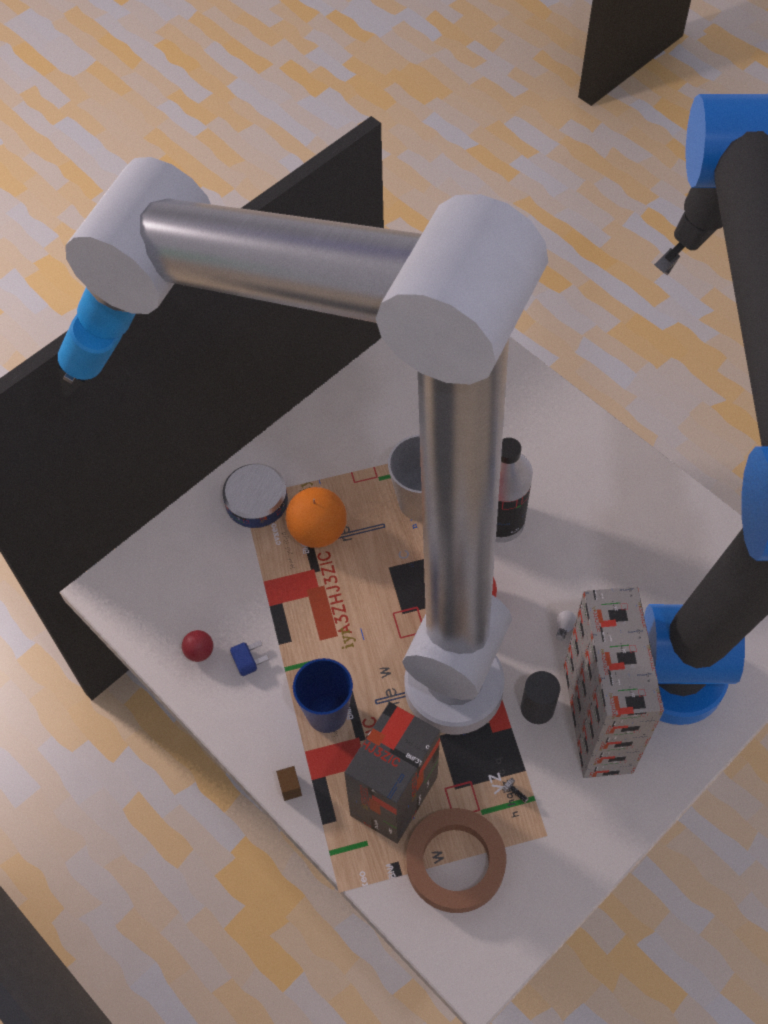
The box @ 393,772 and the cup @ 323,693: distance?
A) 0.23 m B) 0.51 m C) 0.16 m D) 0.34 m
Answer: A
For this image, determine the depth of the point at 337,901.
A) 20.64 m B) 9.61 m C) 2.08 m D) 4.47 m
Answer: C
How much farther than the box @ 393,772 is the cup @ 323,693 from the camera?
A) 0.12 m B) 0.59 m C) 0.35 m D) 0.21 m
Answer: D
